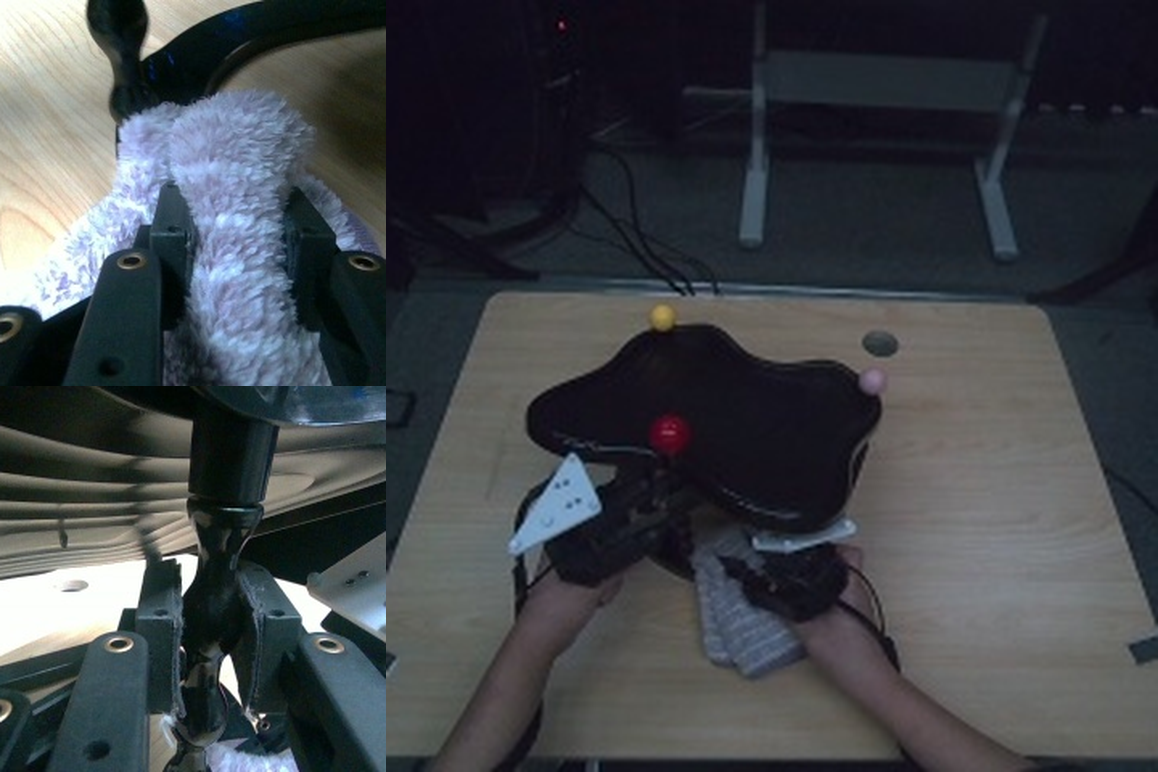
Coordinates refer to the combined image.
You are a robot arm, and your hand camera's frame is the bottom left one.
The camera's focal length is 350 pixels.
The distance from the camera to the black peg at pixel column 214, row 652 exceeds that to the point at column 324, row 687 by 3 centimeters.
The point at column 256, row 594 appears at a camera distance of 9 centimeters.
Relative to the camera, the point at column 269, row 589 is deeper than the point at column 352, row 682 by 3 centimeters.
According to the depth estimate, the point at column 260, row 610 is 8 centimeters from the camera.
